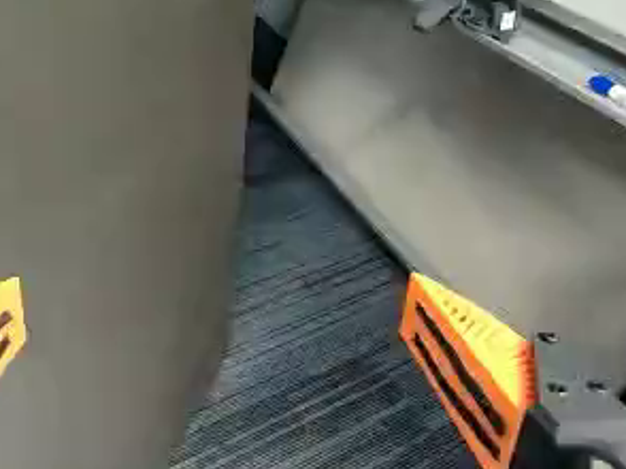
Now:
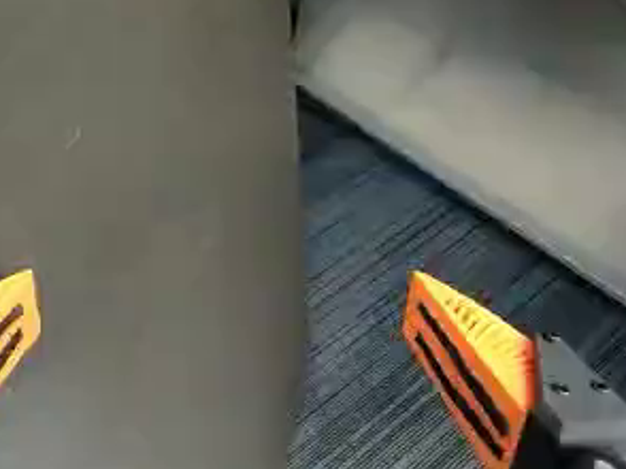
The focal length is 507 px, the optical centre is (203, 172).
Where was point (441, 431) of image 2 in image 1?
[317, 450]
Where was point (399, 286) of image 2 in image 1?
[312, 315]
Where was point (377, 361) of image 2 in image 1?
[275, 376]
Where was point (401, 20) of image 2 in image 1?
[371, 72]
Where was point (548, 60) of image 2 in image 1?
[484, 136]
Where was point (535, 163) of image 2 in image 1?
[458, 228]
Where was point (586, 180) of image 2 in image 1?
[497, 252]
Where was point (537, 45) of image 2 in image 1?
[477, 120]
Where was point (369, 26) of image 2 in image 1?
[343, 72]
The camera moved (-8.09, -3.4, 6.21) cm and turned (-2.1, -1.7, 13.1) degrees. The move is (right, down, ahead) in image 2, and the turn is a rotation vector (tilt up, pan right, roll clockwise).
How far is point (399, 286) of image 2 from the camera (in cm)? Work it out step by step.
Match in image 1: (312, 315)
Lens distortion: small
With the camera's turn undone = (312, 315) rotated by (2.1, 1.7, -13.1) degrees = (354, 266)
Disparity in x = 354 - 399 = -45 px
Pixels from centre = 354 - 203 = 151 px
Depth = (focal length · move right - pixels from centre · move ahead) / disparity = (507 · (-8.09) - 151 · 6.21) / (-45) = (-4101.63 - 937.71) / (-45) = -5039.34 / (-45) = 112.0 cm
